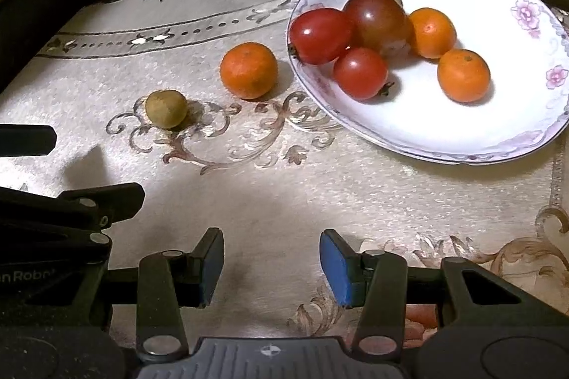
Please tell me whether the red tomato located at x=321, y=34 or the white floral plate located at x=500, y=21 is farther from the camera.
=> the white floral plate
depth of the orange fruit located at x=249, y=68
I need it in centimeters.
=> approximately 20.9cm
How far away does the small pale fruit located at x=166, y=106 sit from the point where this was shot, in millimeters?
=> approximately 209mm
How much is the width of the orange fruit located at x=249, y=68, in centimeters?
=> approximately 3.5cm
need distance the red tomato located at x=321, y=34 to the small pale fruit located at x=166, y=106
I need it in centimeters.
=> approximately 9.7cm
